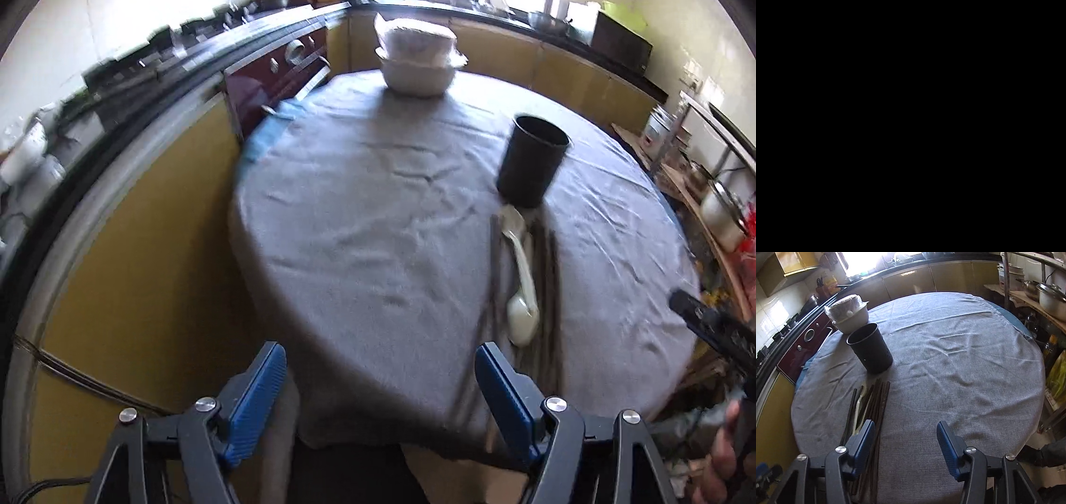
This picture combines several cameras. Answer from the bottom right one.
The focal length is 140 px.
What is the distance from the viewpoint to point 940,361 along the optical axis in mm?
310

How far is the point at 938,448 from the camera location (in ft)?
0.64

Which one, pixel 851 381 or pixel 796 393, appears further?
pixel 796 393

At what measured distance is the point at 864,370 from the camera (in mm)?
366

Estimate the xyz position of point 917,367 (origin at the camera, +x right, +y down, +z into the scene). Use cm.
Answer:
(1.4, -2.2, 31.7)

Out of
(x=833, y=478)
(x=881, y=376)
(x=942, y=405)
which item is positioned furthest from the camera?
(x=881, y=376)

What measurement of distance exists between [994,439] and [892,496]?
7.12 inches

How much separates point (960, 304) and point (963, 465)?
22.44 inches

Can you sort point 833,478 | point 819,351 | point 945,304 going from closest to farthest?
point 833,478, point 945,304, point 819,351

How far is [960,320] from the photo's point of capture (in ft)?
1.32

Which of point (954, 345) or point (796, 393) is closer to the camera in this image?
point (954, 345)

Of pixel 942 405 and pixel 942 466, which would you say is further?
pixel 942 405

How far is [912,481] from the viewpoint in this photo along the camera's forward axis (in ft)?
0.55

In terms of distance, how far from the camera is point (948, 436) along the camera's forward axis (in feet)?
0.29

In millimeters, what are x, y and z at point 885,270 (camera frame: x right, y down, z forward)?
(-207, -962, 962)

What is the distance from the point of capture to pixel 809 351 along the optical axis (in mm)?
597

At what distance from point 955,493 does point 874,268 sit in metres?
1.97

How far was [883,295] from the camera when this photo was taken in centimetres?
110.3

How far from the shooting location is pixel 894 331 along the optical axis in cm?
46.1

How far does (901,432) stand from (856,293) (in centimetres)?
128.6

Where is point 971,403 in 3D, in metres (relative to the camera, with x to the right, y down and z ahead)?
(0.106, 0.043, 0.227)

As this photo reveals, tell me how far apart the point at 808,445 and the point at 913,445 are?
277 millimetres

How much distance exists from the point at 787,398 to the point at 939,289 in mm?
1384
